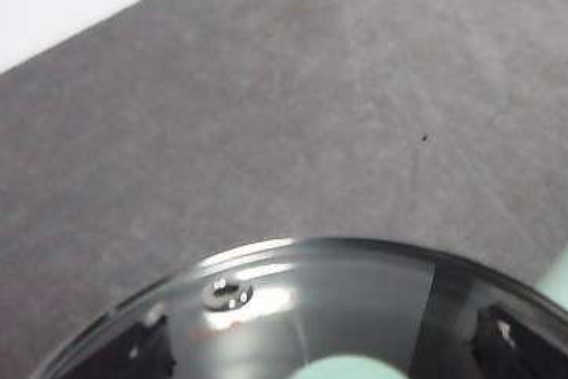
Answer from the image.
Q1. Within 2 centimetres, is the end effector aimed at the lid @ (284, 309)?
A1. Nope.

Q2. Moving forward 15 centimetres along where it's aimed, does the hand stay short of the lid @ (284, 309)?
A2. Nope.

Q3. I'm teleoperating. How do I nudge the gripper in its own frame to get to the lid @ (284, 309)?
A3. 1.2 centimetres to the left / 3.6 centimetres down / 6.4 centimetres forward.

